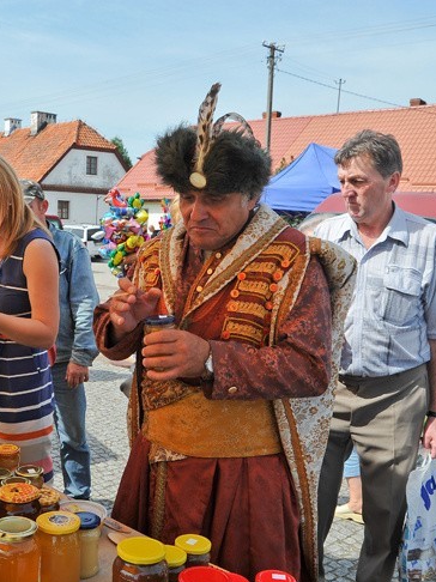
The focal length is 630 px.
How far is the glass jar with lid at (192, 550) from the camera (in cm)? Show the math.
Opposite edges: (174, 545), (211, 545)
Real size: about 8.6 cm
Size in the image = 211 - 174 = 37 px
Depth = focal length * real size / size in the image = 630 * 8.6 / 37 = 146.4 cm
